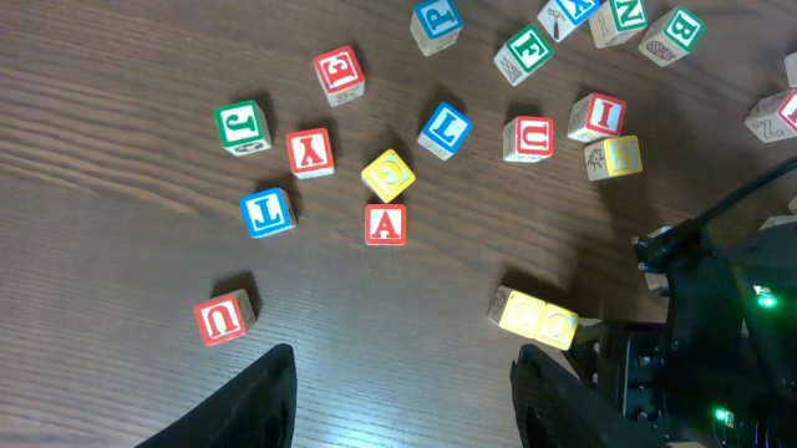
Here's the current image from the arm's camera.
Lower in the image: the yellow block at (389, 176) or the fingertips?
The fingertips are lower in the image.

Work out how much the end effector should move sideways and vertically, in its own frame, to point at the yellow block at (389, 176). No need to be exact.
The sideways and vertical offset from the gripper's axis to the yellow block at (389, 176) is 1 centimeter left and 3 centimeters down.

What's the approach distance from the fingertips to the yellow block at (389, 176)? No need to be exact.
The forward offset of the yellow block at (389, 176) from the gripper's fingertips along the gripper's axis is 22 centimeters.

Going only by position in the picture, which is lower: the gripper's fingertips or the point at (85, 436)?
In the picture, the point at (85, 436) appears lower than the gripper's fingertips.

